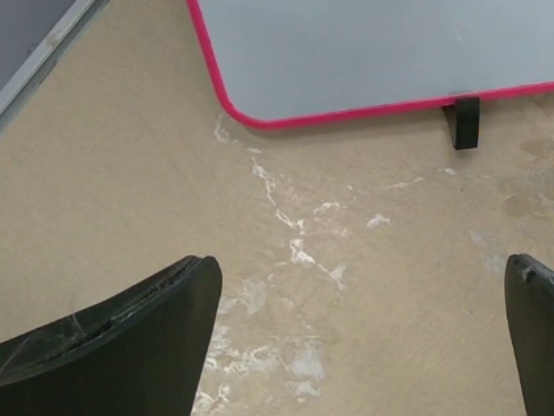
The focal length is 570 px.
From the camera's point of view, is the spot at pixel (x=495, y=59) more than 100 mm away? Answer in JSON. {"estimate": true}
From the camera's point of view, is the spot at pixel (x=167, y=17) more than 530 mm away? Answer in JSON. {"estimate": false}
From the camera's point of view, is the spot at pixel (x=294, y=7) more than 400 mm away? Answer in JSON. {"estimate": false}
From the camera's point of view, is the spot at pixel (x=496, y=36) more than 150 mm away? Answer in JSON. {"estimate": true}
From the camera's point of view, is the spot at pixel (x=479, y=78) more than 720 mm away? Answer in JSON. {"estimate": false}
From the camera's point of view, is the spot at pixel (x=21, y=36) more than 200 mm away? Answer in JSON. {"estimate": true}
